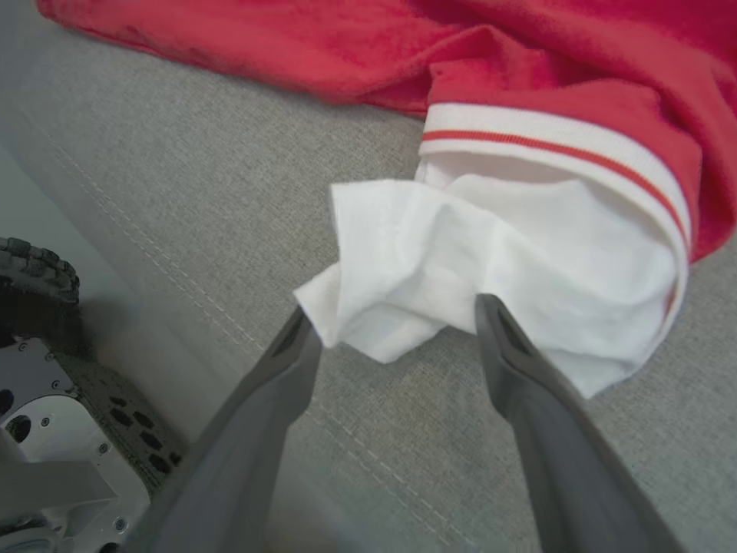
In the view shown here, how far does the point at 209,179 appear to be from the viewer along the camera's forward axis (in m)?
0.170

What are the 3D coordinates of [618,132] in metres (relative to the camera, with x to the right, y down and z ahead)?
(0.067, -0.039, 0.096)

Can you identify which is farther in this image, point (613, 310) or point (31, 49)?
point (31, 49)

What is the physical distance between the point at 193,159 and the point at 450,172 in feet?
0.394

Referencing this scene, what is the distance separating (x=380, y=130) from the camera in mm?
162

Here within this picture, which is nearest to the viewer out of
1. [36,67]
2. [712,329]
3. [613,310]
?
[613,310]

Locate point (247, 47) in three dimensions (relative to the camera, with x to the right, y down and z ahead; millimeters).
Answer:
(-55, -104, 171)

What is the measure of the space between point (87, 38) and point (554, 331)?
0.914 feet

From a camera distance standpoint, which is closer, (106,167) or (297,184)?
(297,184)

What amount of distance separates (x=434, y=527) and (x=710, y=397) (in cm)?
10.2

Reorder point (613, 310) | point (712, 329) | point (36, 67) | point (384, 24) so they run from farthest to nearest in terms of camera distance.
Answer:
point (36, 67) → point (384, 24) → point (712, 329) → point (613, 310)

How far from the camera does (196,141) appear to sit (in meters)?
0.174

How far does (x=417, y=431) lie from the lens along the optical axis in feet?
0.433

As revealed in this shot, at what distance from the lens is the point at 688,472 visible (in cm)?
11.2

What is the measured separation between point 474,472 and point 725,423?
0.276 feet

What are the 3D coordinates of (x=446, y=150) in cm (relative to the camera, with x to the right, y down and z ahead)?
(2.5, -3.9, 11.7)

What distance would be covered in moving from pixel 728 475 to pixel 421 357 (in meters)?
0.105

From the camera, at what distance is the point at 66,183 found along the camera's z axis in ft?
0.672

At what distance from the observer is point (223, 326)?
0.165m

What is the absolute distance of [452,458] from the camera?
128 mm

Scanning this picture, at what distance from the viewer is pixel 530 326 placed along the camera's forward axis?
0.333ft

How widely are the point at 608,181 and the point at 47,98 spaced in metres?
0.275

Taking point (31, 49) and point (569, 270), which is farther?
point (31, 49)
